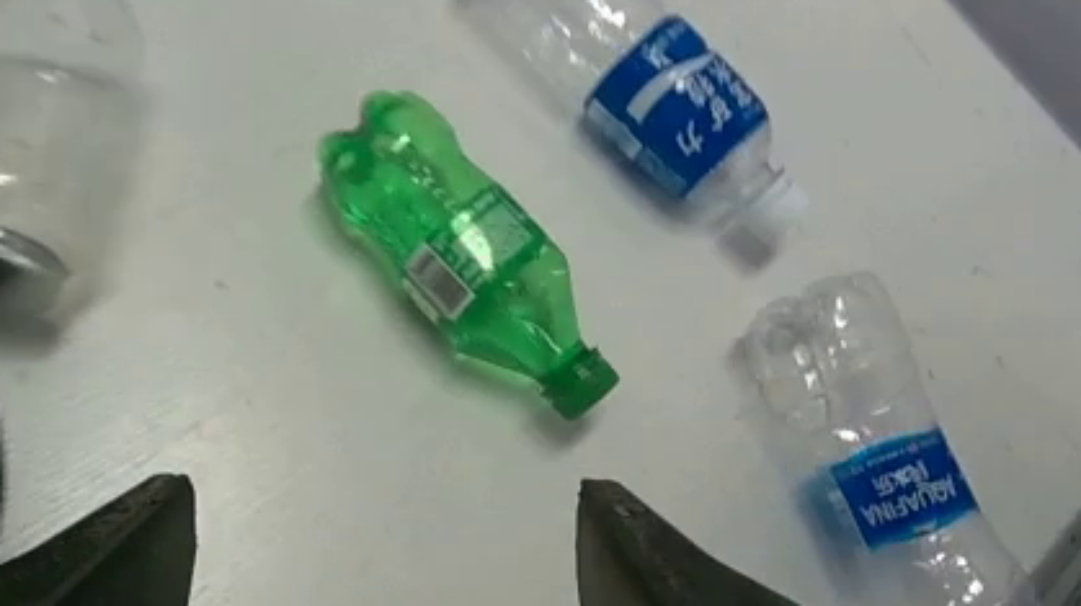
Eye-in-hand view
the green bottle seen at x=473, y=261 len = 15 cm
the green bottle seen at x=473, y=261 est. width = 6 cm
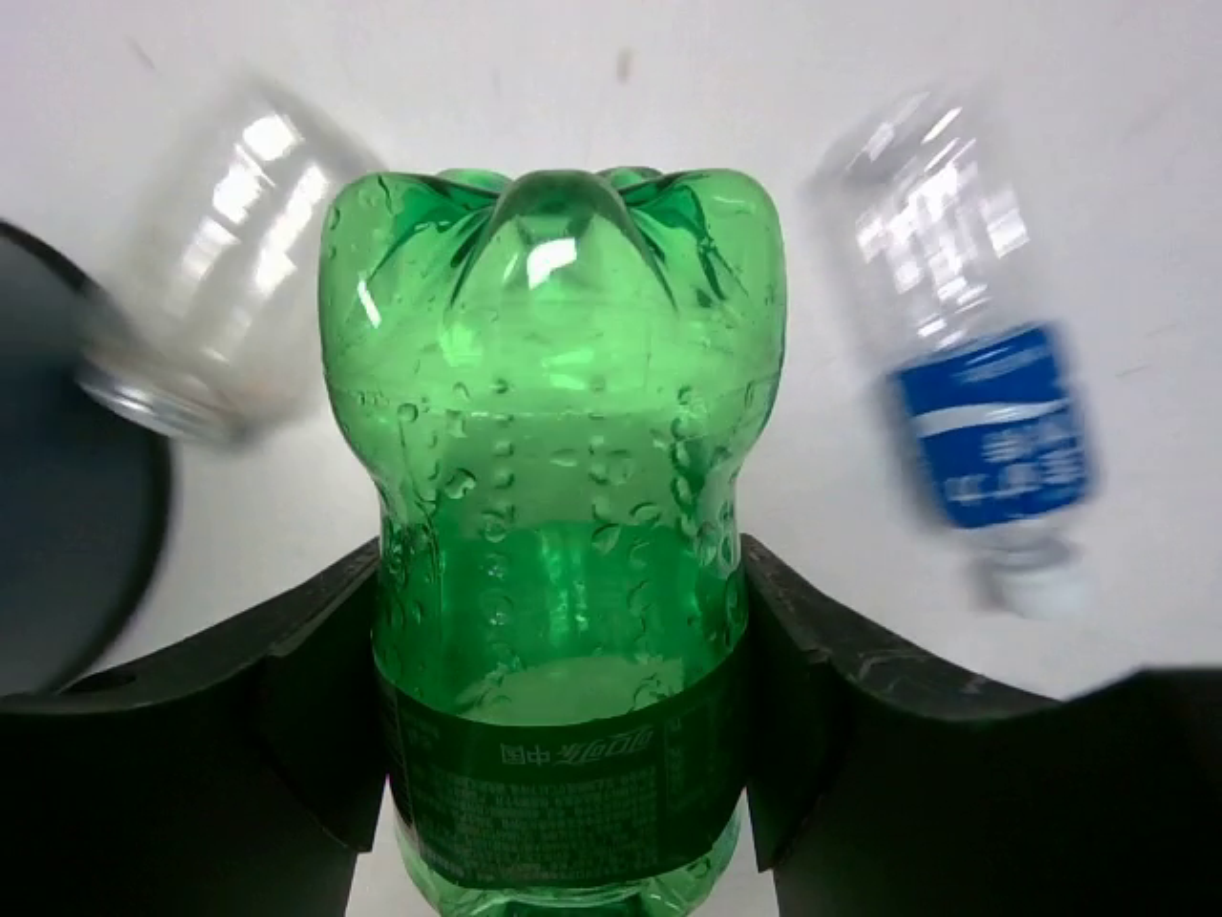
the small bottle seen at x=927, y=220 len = 22 cm
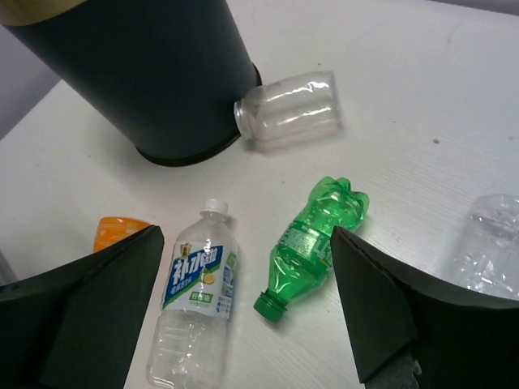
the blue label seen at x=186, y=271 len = 7 cm
